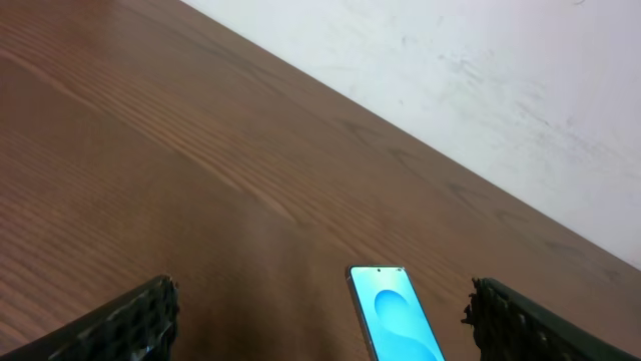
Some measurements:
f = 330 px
Should the hand be moved left or right to match up with the phone?
Right!
How far should I advance the hand so its fingertips are level with the phone? A rough figure will do.
Roughly 0.13 m ahead of the tips.
End effector frame, image vertical: up or down toward the phone?
It has to go down to point at the phone.
